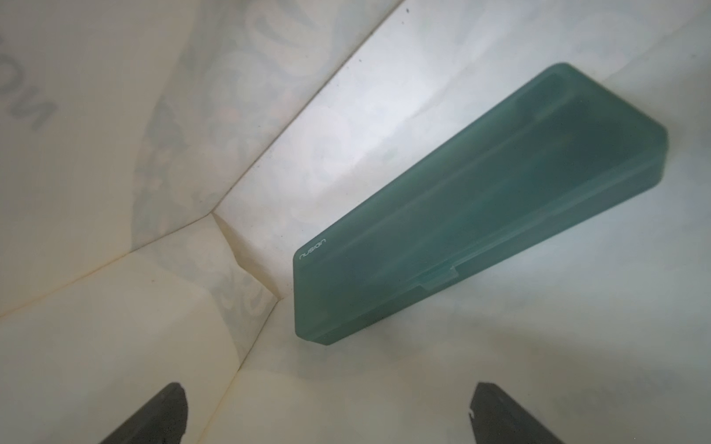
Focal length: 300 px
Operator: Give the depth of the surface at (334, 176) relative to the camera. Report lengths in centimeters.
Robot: 28 centimeters
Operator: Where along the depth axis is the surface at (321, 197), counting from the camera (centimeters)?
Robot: 29 centimeters
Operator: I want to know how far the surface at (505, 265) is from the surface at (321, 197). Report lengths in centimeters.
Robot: 17 centimeters
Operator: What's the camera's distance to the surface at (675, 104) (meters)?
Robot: 0.18 meters
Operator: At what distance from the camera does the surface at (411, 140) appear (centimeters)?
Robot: 26 centimeters
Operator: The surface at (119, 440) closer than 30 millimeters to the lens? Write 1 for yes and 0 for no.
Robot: 0
